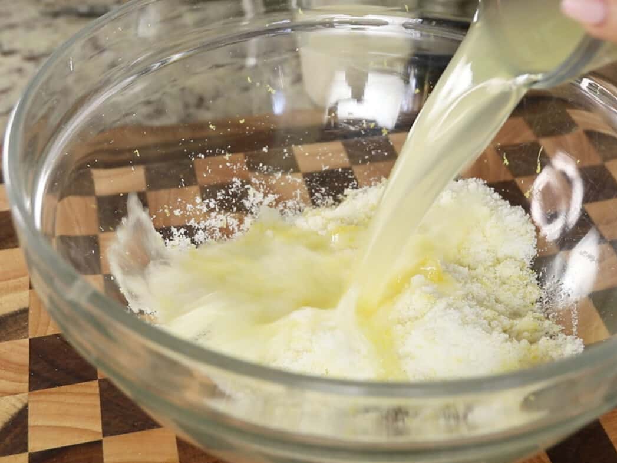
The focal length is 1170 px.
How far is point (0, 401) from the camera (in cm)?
39.0
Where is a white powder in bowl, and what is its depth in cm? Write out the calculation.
Pixel: (314, 295)
Opposite edges: (116, 278), (579, 341)
Size in the image = √((579 − 116)² + (341 − 278)²) = 467 px
Real size ≈ 16.5 cm
Depth = focal length × real size / size in the image = 1170 × 16.5 / 467 = 41.3 cm
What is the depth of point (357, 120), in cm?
46.6
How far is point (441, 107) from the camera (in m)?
0.400
